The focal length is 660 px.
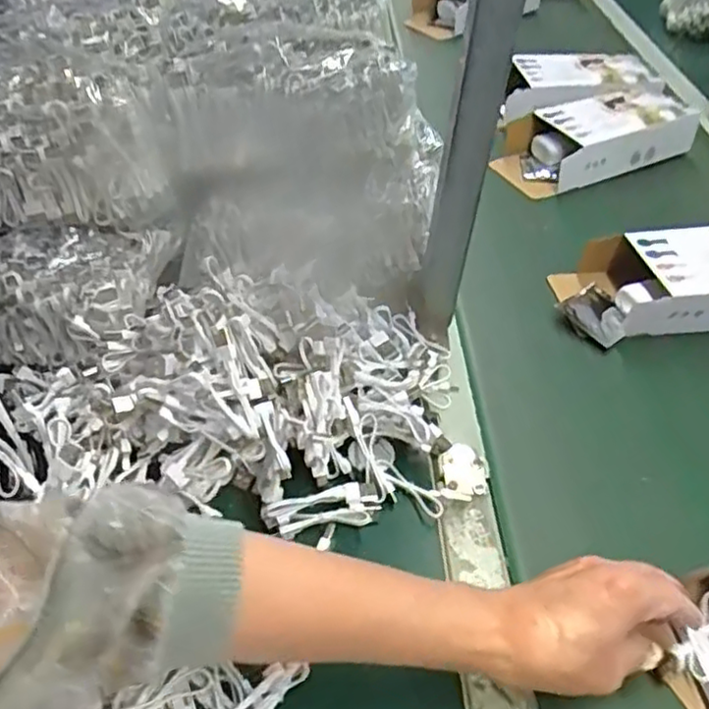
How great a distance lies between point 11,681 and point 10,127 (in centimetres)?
37.7

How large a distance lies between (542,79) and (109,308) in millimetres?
674

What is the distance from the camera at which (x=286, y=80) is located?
0.545 meters

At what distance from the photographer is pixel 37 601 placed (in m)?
0.256

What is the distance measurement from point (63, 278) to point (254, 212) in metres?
0.170

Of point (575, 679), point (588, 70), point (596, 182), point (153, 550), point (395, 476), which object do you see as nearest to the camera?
point (153, 550)

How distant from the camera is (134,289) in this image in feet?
1.753

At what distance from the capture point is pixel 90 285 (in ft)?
1.647

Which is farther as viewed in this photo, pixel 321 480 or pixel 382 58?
pixel 382 58

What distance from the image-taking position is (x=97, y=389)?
0.452 metres

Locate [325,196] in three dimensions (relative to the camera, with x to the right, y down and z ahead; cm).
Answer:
(-2.6, -14.0, 59.3)

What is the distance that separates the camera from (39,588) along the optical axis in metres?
0.257

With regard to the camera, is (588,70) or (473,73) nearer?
(473,73)

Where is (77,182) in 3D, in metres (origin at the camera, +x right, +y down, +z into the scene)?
(-0.210, -0.130, 0.501)

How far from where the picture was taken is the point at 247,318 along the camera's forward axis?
1.527 ft

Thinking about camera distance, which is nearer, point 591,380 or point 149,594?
point 149,594

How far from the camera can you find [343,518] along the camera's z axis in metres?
0.448

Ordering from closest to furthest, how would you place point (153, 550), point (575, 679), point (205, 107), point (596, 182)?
point (153, 550)
point (575, 679)
point (205, 107)
point (596, 182)

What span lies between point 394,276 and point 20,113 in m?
0.325

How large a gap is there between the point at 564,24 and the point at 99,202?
1.079 metres

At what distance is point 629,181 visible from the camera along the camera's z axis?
79.8 cm

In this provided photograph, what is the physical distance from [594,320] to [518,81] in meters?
0.431

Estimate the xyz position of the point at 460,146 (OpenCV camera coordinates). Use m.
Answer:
(0.074, -0.146, 0.472)
